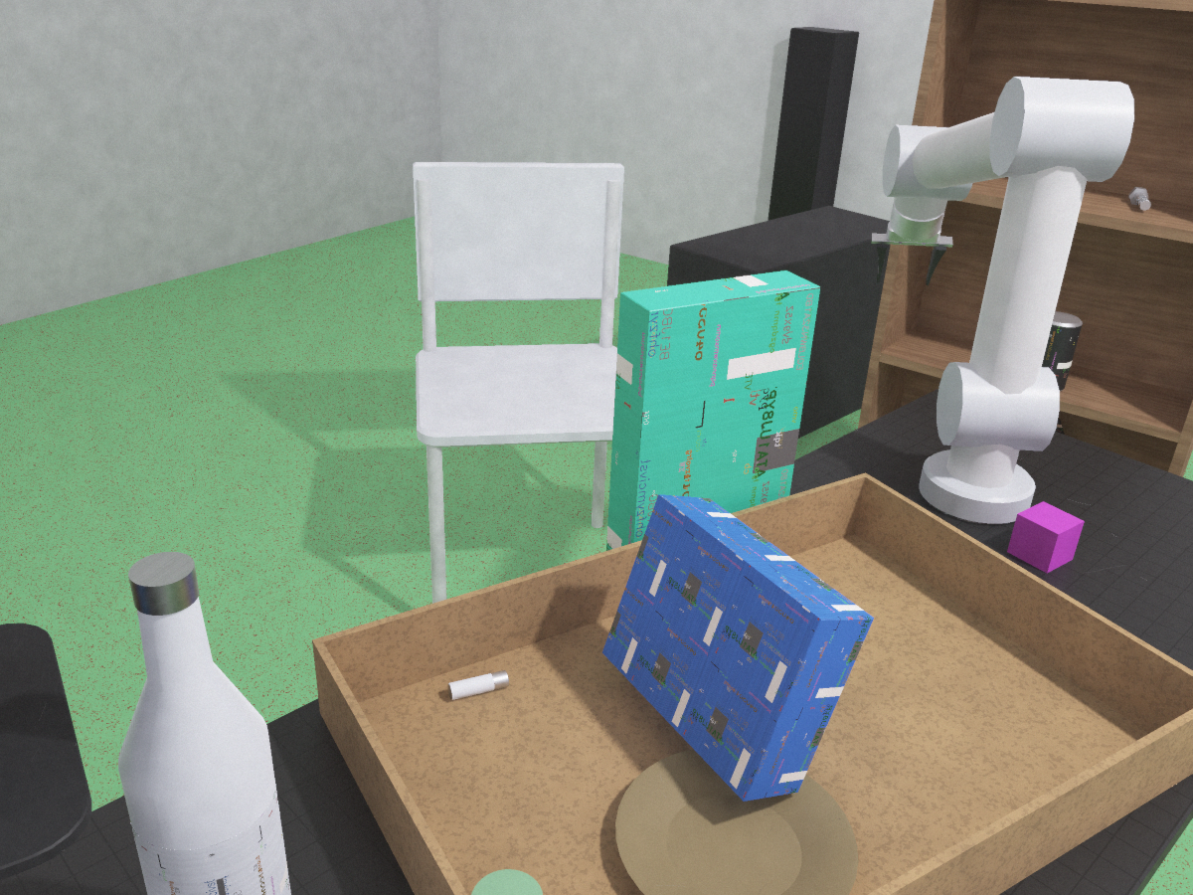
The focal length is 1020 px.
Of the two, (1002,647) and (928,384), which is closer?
(1002,647)

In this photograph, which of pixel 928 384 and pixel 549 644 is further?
pixel 928 384

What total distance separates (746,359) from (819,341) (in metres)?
1.908

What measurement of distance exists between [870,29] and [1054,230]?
278.1 cm

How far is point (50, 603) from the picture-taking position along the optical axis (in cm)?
209.5

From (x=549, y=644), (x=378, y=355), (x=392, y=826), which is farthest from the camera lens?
(x=378, y=355)

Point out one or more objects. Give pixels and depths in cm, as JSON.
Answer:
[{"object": "plate", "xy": [731, 836], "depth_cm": 73.8}, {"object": "battery", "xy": [478, 684], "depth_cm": 86.0}]

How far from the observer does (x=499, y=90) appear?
177.62 inches

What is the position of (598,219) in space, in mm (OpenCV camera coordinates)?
(5, -469, 2104)

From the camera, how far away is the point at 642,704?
2.834ft

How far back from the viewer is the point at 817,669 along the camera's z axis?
0.710 metres

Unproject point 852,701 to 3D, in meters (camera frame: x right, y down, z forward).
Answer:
(0.220, 0.218, 0.878)

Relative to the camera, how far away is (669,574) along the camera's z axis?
81.3 centimetres

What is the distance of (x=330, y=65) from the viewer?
417.6cm

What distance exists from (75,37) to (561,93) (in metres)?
1.847

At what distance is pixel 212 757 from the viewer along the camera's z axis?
0.523 meters

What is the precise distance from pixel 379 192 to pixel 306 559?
2.732 meters

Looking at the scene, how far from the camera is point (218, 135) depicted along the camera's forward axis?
3.858m
